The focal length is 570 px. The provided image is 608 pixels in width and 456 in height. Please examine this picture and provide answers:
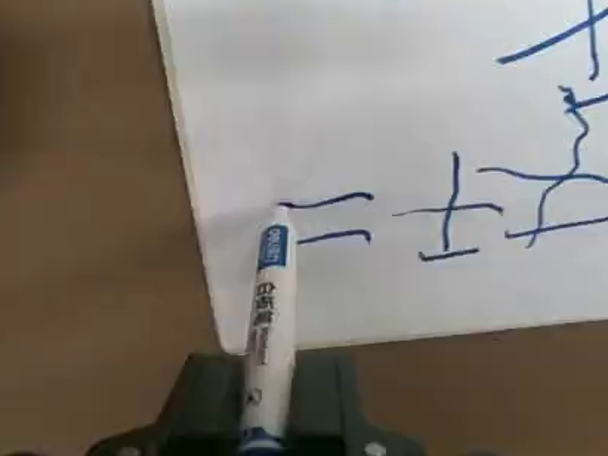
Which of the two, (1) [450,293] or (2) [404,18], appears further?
(1) [450,293]

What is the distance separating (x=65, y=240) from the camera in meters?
0.263

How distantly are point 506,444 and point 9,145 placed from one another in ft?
0.984

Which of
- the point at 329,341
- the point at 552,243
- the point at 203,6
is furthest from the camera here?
the point at 329,341

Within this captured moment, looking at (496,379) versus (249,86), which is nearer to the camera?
(249,86)

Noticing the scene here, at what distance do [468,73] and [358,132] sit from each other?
0.050m

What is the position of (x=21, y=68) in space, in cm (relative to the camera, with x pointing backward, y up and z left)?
(-22.8, 6.4, 11.4)

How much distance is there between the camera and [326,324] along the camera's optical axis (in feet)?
0.935

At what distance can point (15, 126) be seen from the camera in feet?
0.783

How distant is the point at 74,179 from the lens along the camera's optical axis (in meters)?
0.250

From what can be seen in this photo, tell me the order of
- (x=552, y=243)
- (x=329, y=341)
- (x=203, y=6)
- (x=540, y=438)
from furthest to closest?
(x=540, y=438), (x=329, y=341), (x=552, y=243), (x=203, y=6)

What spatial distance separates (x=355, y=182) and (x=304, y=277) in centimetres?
5.3

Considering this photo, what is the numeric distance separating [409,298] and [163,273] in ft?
0.387

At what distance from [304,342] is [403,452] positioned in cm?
18.6

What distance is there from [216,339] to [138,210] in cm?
7.8

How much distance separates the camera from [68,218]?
258 millimetres

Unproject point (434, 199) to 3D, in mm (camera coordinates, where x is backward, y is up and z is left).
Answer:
(-255, 13, -58)

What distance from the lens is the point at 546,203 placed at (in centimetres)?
25.7

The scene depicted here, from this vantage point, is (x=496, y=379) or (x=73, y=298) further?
(x=496, y=379)

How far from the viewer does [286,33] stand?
0.726 ft

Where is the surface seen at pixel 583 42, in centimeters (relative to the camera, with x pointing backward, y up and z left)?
(-22.5, 7.5, -11.2)

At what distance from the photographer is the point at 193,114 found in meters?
0.236

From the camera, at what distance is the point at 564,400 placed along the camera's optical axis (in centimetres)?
31.3
